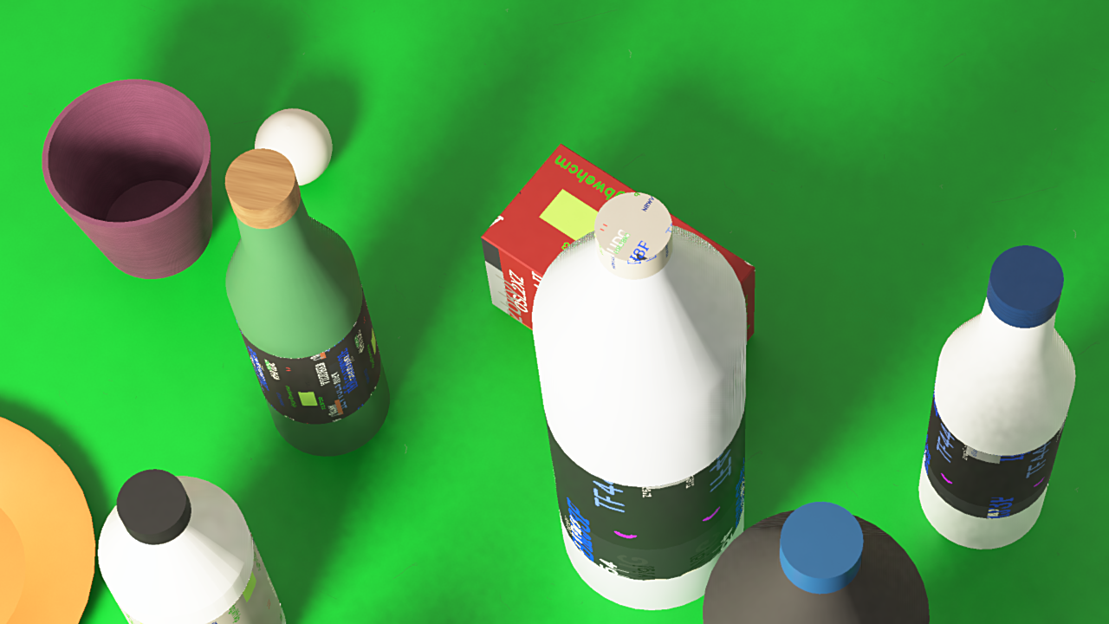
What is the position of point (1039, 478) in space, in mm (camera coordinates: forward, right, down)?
(1272, 222, 76)

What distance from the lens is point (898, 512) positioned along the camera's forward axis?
4.410 feet

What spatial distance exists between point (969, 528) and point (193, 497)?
0.369 m

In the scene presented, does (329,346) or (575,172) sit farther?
(575,172)

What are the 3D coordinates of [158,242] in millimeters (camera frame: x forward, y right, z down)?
(1373, -196, -34)

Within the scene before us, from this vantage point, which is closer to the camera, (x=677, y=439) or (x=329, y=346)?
(x=677, y=439)

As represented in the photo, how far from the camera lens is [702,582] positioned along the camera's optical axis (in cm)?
131.5

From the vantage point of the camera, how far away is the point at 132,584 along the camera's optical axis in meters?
1.210

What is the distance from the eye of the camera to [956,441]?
4.060 feet

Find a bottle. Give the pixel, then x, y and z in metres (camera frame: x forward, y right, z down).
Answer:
[999, 407], at (1.199, 0.192, 0.041)

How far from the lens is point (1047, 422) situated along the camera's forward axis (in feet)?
3.970

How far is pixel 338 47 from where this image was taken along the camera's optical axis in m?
1.478

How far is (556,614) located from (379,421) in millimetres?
133

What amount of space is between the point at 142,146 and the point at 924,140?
1.319 ft

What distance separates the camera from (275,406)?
1337mm

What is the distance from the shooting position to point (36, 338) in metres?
1.412

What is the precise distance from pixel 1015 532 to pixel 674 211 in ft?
0.801

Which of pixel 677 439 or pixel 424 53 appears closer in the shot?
pixel 677 439
